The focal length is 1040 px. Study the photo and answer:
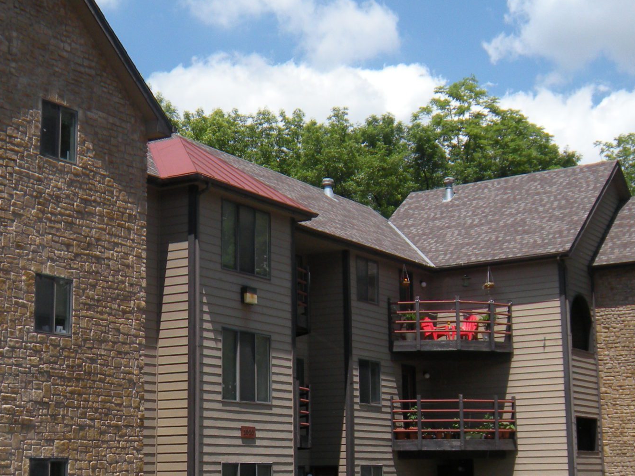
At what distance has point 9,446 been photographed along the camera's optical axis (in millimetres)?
17068

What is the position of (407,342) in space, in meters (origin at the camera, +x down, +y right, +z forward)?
(2.98, 2.55, 29.55)

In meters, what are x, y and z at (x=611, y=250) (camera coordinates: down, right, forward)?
(0.39, 9.02, 31.96)

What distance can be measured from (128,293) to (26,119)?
3.87 metres

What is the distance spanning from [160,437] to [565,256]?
13663mm

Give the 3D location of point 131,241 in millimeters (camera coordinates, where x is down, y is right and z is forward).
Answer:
(63, -3685, 20490)

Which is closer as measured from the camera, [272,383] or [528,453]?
[272,383]

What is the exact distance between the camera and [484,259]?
3113 centimetres

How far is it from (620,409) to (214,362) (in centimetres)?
1449

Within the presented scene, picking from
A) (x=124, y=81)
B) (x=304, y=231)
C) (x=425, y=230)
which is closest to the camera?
(x=124, y=81)

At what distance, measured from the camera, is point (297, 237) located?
2730cm

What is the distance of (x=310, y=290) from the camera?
94.2 feet

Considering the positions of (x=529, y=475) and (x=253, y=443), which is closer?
(x=253, y=443)

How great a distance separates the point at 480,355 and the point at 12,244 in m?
16.2

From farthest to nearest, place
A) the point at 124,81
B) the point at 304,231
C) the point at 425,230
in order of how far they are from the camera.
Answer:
the point at 425,230 → the point at 304,231 → the point at 124,81

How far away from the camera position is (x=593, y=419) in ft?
101

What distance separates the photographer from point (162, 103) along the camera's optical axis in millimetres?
51583

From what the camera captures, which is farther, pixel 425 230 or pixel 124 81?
pixel 425 230

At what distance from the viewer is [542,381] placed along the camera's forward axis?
2954 cm

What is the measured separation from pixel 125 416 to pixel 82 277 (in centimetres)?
280

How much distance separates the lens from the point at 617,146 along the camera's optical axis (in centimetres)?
5766

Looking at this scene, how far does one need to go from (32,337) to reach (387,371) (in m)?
13.7

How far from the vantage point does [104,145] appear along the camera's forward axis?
20.3m
